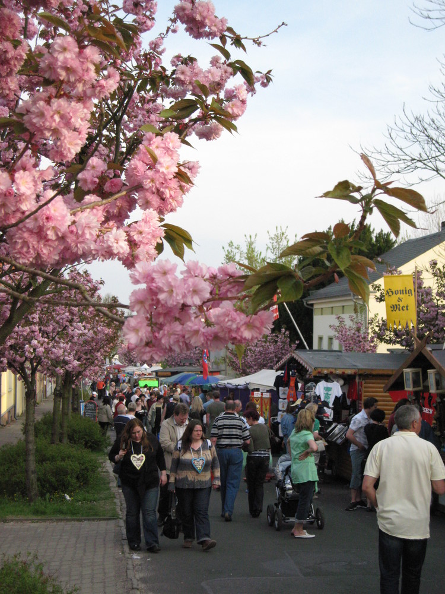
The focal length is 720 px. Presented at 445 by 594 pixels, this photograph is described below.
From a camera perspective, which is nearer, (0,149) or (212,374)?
(0,149)

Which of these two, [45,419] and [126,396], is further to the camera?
[126,396]

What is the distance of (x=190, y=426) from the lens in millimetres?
9336

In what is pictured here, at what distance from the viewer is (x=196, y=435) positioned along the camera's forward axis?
927cm

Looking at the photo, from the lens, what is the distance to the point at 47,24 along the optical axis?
557 centimetres

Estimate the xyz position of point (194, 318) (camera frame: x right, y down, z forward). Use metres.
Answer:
(-0.12, 0.09, 2.97)

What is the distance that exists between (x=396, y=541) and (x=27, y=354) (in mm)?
8371

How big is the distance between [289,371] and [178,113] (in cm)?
1836

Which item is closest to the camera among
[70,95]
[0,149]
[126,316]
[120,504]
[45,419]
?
[126,316]

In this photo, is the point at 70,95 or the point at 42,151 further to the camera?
the point at 42,151

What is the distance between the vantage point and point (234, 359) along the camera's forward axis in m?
41.4

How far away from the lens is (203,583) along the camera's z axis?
7.49m

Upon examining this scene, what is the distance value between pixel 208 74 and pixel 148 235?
212 centimetres

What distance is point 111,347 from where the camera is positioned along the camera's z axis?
878 inches

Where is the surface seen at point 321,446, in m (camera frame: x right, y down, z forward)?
(1.54, 2.34, 11.29)

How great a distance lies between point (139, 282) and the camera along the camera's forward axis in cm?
291

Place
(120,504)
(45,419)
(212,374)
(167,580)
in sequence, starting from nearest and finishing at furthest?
1. (167,580)
2. (120,504)
3. (45,419)
4. (212,374)

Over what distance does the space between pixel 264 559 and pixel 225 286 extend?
20.7ft

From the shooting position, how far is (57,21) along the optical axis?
11.3ft

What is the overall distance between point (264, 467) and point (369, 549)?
9.36ft

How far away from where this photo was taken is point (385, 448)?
5758 millimetres

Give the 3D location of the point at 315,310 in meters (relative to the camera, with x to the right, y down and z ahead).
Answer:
(6.26, 0.90, 48.84)

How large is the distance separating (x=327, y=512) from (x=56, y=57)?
997 cm
